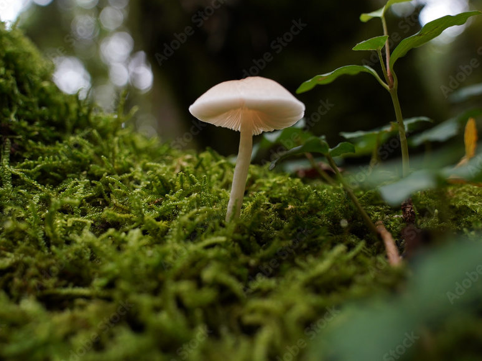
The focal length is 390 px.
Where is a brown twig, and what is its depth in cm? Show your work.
Location: (362, 212)
Endpoints: (308, 153), (401, 262)
Apparent size = √((401 - 308)² + (262 - 153)²) = 143 px
Physical size ≈ 4.7 cm
Distance = focal length × physical size / apparent size = 390 × 4.7 / 143 = 12.8 cm
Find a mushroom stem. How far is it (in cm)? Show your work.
Location: (240, 170)
Endpoints: (232, 219), (249, 120)
Apparent size = √((249 - 232)² + (219 - 120)²) = 100 px
Physical size ≈ 3.6 cm
Distance = focal length × physical size / apparent size = 390 × 3.6 / 100 = 14.0 cm
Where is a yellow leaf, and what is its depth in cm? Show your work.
Location: (469, 141)
Endpoints: (465, 163), (472, 118)
Apparent size = √((472 - 465)² + (163 - 118)²) = 46 px
Physical size ≈ 2.2 cm
Distance = focal length × physical size / apparent size = 390 × 2.2 / 46 = 18.7 cm
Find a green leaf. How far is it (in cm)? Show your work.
Location: (428, 33)
Endpoints: (389, 58), (478, 11)
Apparent size = √((478 - 389)² + (58 - 11)²) = 101 px
Physical size ≈ 3.4 cm
Distance = focal length × physical size / apparent size = 390 × 3.4 / 101 = 13.1 cm
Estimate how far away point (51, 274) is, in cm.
11.4
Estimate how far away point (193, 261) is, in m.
0.111
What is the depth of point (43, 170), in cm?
16.7
